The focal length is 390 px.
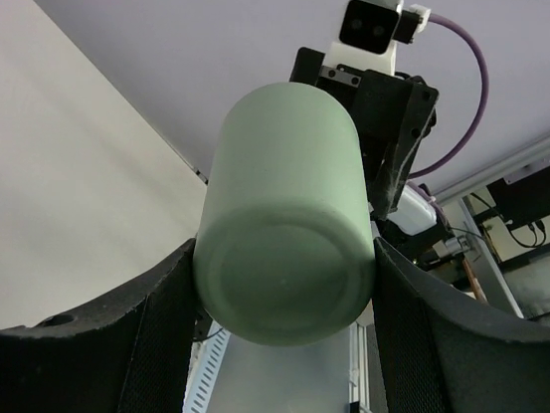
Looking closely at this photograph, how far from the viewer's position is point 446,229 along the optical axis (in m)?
0.60

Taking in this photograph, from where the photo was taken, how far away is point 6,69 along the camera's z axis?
58.8 centimetres

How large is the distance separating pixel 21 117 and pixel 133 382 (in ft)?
2.02

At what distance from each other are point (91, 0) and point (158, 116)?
252 mm

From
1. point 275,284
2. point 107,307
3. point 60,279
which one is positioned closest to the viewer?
point 107,307

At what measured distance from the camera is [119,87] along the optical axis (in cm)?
84.5

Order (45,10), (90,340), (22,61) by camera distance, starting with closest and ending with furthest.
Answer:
(90,340)
(22,61)
(45,10)

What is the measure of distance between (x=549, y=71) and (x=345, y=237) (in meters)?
0.80

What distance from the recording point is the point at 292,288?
12.7 cm

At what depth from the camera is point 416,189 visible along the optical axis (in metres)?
0.57

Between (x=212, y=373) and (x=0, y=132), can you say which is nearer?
(x=0, y=132)

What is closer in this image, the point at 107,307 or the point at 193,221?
the point at 107,307

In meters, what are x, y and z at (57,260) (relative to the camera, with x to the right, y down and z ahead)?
(-0.281, 0.069, 0.512)

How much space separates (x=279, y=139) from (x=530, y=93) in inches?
31.12

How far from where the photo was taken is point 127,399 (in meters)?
0.08

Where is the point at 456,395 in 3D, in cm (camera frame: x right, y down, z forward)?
(3.3, 3.5, 7.1)

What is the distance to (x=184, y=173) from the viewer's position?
0.82 metres

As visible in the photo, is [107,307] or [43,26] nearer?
[107,307]

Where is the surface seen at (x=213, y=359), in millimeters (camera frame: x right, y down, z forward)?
(-99, 247, 635)

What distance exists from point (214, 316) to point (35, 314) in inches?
16.71

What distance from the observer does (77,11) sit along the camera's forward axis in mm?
771

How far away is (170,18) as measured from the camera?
29.57 inches

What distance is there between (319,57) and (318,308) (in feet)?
0.73
